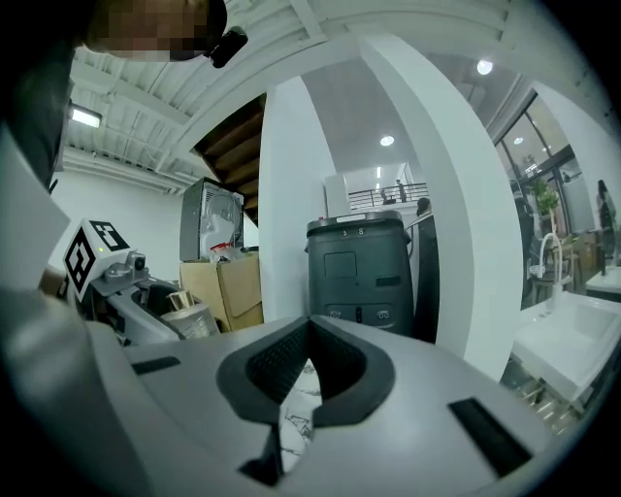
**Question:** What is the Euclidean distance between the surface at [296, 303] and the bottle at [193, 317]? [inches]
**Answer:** Just about 34.8 inches.

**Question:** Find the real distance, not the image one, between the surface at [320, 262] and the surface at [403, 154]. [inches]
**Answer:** Roughly 247.8 inches in a straight line.

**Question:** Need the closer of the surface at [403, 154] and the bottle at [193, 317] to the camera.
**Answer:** Looks like the bottle at [193, 317].

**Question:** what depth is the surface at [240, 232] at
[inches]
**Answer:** I'd estimate 63.8 inches.

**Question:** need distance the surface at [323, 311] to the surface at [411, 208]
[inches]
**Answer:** Looks like 232.7 inches.

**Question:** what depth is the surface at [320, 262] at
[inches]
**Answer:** 29.4 inches.

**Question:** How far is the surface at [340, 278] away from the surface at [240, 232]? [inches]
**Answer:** Roughly 54.2 inches.

